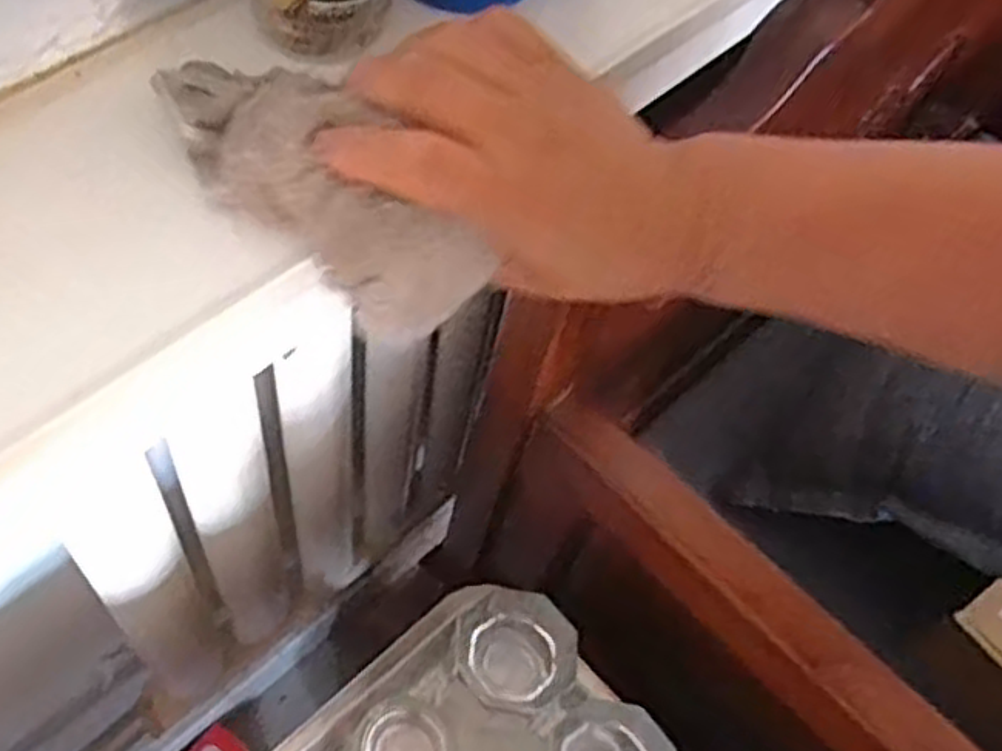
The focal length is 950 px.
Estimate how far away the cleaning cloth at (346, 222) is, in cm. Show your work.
Endpoints: (181, 64), (462, 308)
Real size ≈ 13.3 cm
Apparent size = √((462 − 181)² + (308 − 64)²) = 372 px
Depth = focal length × real size ÷ apparent size = 950 × 13.3 ÷ 372 = 34.0 cm
